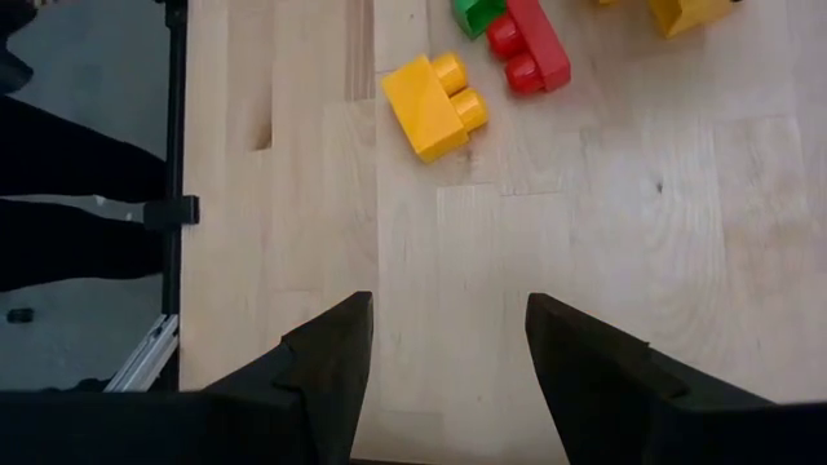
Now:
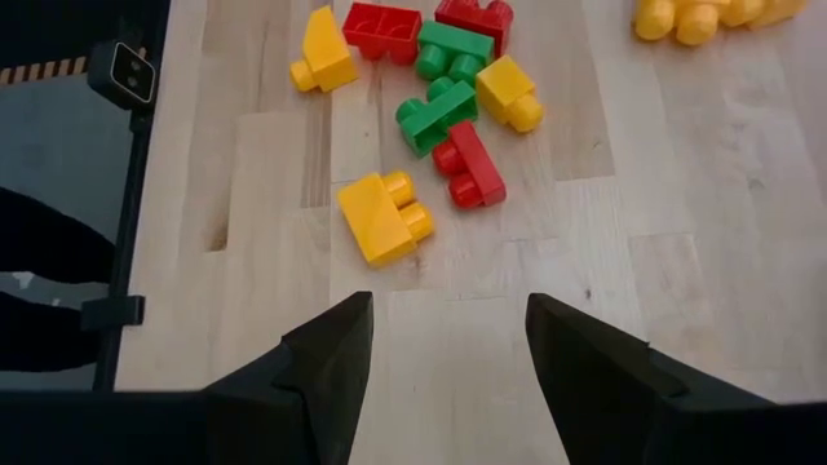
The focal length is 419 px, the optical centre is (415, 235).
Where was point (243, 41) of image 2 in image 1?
out of view
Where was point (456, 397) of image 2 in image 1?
[509, 293]
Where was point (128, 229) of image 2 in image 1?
[176, 128]
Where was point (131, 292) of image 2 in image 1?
[185, 192]
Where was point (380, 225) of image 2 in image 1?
[429, 116]
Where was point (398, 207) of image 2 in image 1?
[449, 94]
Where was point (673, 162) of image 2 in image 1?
[784, 27]
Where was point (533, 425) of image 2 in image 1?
hidden
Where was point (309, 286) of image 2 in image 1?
[356, 182]
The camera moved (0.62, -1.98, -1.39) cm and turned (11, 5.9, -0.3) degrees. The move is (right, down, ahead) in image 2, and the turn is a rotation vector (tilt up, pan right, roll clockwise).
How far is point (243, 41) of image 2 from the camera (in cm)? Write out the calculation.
Match in image 1: out of view, so can't triangulate
Estimated depth ≈ 42.0 cm
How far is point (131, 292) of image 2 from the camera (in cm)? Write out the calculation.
Match in image 1: (185, 192)
Lens distortion: small
With the camera's turn undone = (185, 192) rotated by (-11, -5.9, 0.3) degrees = (126, 271)
Parallax in y = 271 - 292 = -21 px
Pixels from centre = 271 - 235 = 36 px
Depth = (focal length · move down - pixels from centre · move ahead) / parallax = (419 · (-1.98) - 36 · (-1.39)) / (-21) = (-829.62 - (-50.04)) / (-21) = -779.58 / (-21) = 37.1 cm
